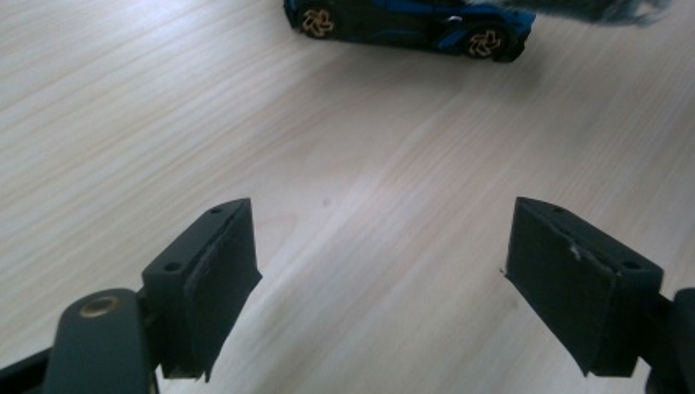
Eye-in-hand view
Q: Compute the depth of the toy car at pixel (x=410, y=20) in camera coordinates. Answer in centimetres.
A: The toy car at pixel (x=410, y=20) sits about 18.4 cm away.
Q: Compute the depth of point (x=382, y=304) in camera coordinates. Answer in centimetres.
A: Point (x=382, y=304) sits about 14.2 cm away.
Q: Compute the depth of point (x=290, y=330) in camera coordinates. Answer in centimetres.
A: Point (x=290, y=330) sits about 13.5 cm away.
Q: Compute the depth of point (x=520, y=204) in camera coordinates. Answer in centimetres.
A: Point (x=520, y=204) sits about 9.1 cm away.
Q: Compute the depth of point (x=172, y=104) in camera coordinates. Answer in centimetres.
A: Point (x=172, y=104) sits about 17.3 cm away.
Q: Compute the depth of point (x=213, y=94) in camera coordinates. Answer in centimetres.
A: Point (x=213, y=94) sits about 17.7 cm away.
